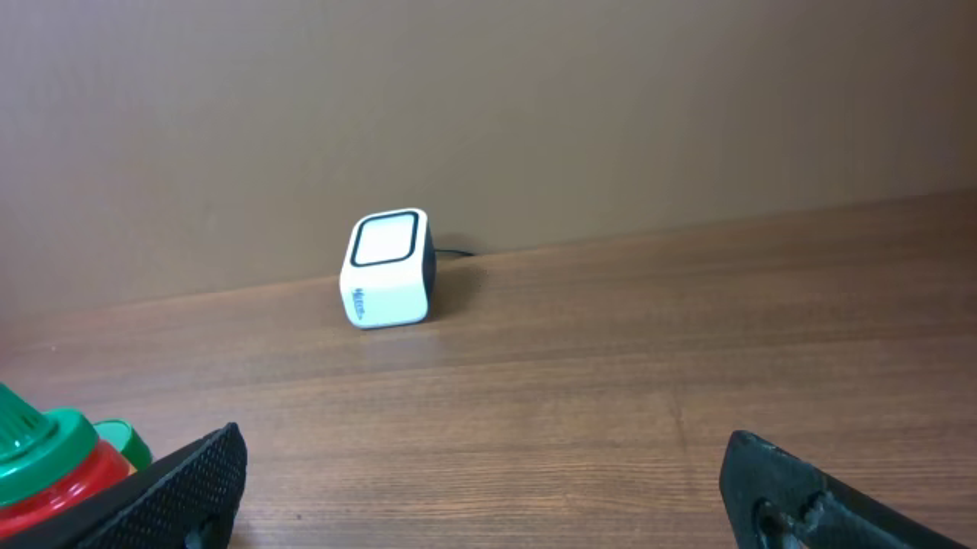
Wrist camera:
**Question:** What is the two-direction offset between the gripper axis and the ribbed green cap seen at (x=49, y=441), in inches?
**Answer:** left: 8.9 inches and down: 4.5 inches

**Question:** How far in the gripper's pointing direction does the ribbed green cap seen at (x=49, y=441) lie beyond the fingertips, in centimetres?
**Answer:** 12.1 centimetres

